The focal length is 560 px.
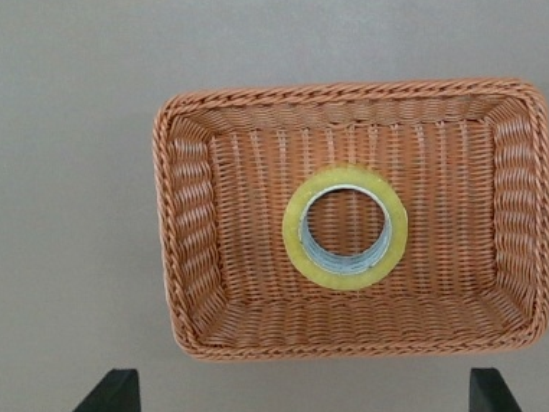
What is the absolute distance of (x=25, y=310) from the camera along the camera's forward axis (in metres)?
0.612

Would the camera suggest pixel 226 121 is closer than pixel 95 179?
Yes

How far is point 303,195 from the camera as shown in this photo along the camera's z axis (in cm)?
51.1

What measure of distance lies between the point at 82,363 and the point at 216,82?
0.322 meters

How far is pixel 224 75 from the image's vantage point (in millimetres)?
543

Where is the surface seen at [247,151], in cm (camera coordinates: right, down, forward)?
(-2.6, -5.3, 54.7)

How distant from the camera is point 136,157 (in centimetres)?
56.9

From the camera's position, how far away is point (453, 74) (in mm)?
514

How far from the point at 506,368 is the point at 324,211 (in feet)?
0.811

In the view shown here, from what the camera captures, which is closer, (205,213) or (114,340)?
(205,213)

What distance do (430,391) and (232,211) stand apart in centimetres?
27.3

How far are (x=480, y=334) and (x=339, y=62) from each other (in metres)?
0.285

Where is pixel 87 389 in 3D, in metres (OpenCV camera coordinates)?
(-0.192, 0.190, 0.617)

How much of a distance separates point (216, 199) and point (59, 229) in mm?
165

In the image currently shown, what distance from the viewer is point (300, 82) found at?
536 millimetres

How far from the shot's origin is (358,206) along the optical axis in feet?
1.786

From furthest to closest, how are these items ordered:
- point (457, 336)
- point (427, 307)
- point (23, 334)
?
point (23, 334) > point (427, 307) > point (457, 336)

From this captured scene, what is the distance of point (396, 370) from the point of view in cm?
57.1

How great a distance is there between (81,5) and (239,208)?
0.812 feet

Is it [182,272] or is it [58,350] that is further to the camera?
[58,350]

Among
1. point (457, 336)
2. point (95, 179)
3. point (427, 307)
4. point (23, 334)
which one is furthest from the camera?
point (23, 334)

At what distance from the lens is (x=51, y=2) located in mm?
552

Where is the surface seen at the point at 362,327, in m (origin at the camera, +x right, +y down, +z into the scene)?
(0.083, 0.113, 0.524)
